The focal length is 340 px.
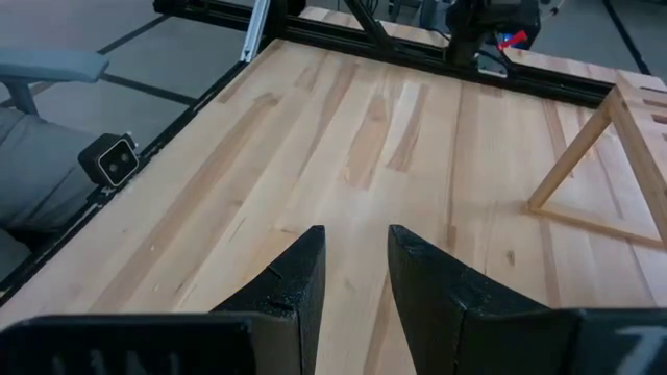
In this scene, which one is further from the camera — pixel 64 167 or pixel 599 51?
pixel 599 51

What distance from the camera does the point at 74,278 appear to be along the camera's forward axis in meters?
0.32

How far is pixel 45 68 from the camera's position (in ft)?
2.21

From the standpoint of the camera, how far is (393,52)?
2.101ft

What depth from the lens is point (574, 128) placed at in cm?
54.5

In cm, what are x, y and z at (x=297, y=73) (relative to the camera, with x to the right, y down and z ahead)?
(-6.1, -20.1, 60.2)

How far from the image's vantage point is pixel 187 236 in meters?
0.36

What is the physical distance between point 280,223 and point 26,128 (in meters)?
0.58

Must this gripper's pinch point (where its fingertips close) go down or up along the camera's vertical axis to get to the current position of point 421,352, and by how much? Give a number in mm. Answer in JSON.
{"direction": "down", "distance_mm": 20}

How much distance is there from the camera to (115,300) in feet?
1.01

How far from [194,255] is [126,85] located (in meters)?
2.10

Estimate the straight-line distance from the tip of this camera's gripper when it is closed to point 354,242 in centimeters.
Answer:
26.5

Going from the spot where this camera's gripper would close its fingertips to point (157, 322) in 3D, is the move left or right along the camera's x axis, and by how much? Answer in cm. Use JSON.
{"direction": "left", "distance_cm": 2.9}

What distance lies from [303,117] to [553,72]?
1.612 feet

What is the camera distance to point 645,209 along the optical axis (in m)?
0.43

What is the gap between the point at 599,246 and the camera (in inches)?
15.32

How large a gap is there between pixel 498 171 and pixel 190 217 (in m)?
0.40

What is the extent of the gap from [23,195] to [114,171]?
310 millimetres

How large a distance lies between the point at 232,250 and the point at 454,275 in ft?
1.03

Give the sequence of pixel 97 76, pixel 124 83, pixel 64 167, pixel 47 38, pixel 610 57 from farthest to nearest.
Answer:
pixel 610 57, pixel 47 38, pixel 124 83, pixel 97 76, pixel 64 167

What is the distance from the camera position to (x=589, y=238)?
15.61 inches

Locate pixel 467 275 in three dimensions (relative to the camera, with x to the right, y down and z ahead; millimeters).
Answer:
(28, 18, 70)

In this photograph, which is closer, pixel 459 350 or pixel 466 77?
pixel 459 350

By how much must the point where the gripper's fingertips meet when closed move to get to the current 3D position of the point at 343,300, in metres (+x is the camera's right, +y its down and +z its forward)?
(0.000, 0.090, 0.215)

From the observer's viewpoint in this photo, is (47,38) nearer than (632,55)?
Yes

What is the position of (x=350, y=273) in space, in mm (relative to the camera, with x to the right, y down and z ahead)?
(19, 88, 345)

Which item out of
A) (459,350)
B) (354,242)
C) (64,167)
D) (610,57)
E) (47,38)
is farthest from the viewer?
(610,57)
